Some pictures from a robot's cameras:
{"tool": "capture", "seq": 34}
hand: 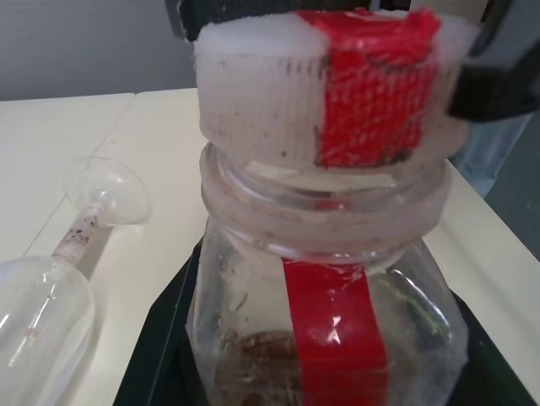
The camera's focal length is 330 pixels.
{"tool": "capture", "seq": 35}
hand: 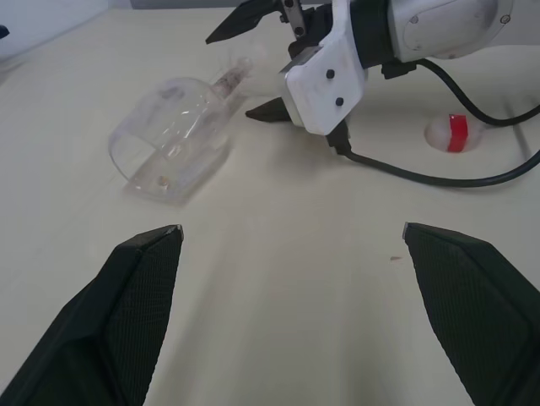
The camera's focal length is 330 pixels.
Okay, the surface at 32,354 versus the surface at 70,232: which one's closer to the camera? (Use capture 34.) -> It looks like the surface at 32,354 is nearer.
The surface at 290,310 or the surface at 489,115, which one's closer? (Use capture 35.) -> The surface at 290,310, I think.
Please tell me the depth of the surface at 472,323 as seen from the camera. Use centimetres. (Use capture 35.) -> I'd estimate 7.0 centimeters.
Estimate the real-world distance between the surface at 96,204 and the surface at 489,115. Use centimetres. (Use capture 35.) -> About 32.8 centimeters.
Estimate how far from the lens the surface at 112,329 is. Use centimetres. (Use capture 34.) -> It's 22.3 centimeters away.
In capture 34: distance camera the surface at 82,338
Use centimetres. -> Depth: 21.8 centimeters.
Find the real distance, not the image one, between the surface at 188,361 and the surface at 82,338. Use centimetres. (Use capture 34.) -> Around 19.8 centimeters.
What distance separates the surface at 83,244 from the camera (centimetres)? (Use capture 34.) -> Maybe 27.0 centimeters.
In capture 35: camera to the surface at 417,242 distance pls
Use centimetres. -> Estimated at 9.5 centimeters.
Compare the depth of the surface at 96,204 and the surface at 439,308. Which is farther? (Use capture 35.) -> Looks like the surface at 96,204.
